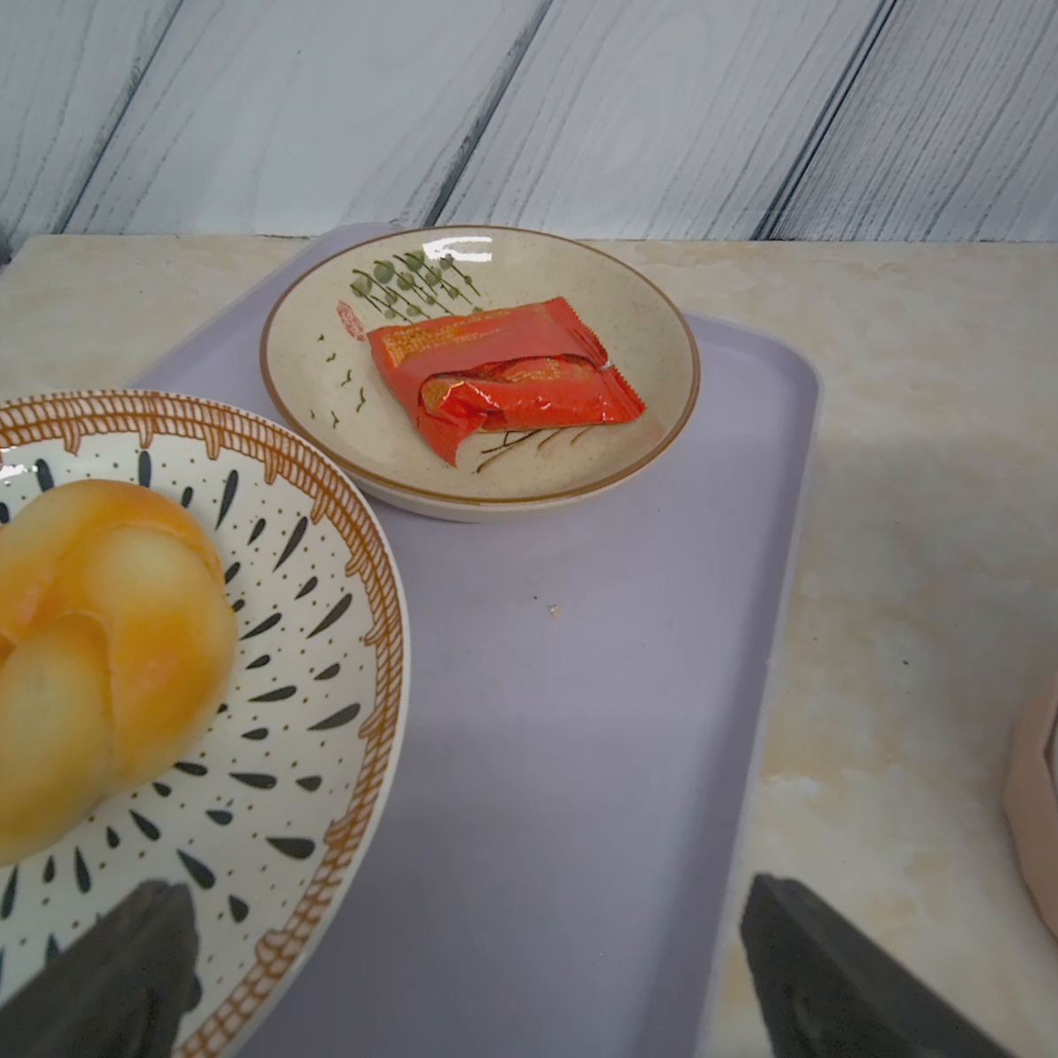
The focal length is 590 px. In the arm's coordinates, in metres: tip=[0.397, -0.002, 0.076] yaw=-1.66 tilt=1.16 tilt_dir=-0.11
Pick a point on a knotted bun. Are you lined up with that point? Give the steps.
Knotted bun: pixel (33, 677)
Where the gripper would land if it went straight down: (441, 961)
Offset right in the image ≈ -0.100 m
Offset up in the image ≈ 0.049 m
Image right, in the arm's axes = (cos(yaw), sin(yaw)) = (cos(-1.66), sin(-1.66)) = (-0.089, -0.996)
Image up, in the arm's axes = (-sin(yaw), cos(yaw)) = (0.996, -0.089)
Move = offset right × image right + offset up × image up = -0.100 × (-0.089, -0.996) + 0.049 × (0.996, -0.089) = (0.058, 0.095) m
New position = tip + move = (0.397, -0.002) + (0.058, 0.095) = (0.455, 0.093) m
Distance to move = √(0.058² + 0.095²) = 0.111 m
Lined up (within 0.02 m)? 0.111 ≥ 0.02, so no
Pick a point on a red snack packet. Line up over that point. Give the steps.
Red snack packet: pixel (500, 384)
Where the gripper would land if it went straight down: (441, 961)
Offset right in the image ≈ 0.023 m
Offset up in the image ≈ 0.182 m
Image right, in the arm's axes = (cos(yaw), sin(yaw)) = (cos(-1.66), sin(-1.66)) = (-0.089, -0.996)
Image up, in the arm's axes = (-sin(yaw), cos(yaw)) = (0.996, -0.089)
Move = offset right × image right + offset up × image up = 0.023 × (-0.089, -0.996) + 0.182 × (0.996, -0.089) = (0.179, -0.039) m
New position = tip + move = (0.397, -0.002) + (0.179, -0.039) = (0.576, -0.041) m
Distance to move = √(0.179² + (-0.039)²) = 0.183 m
Lined up before the move (within 0.02 m)? 0.183 ≥ 0.02, so no
